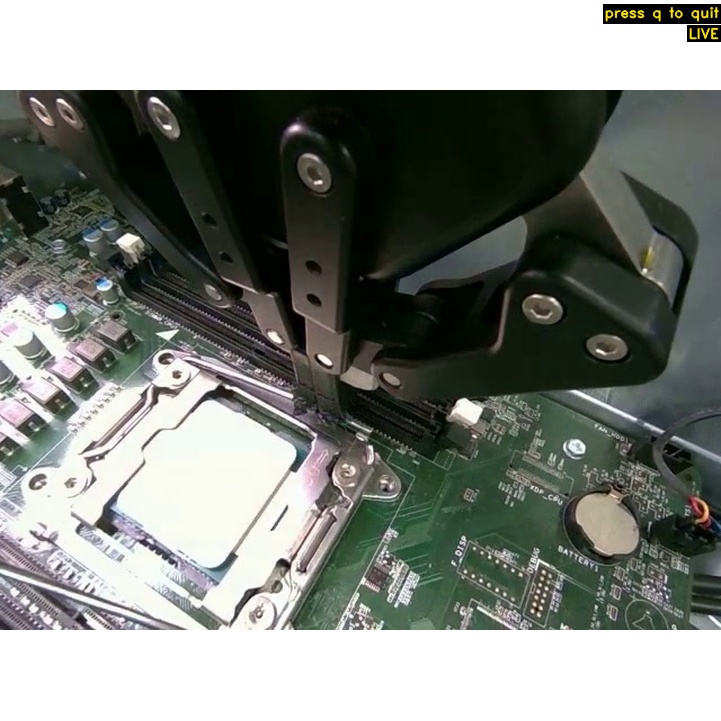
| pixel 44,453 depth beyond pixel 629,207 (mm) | 74 |
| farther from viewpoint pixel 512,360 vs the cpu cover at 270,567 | cpu cover at 270,567 |
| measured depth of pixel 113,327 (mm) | 166 |
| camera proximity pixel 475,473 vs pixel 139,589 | pixel 139,589 |
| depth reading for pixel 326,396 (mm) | 143 |
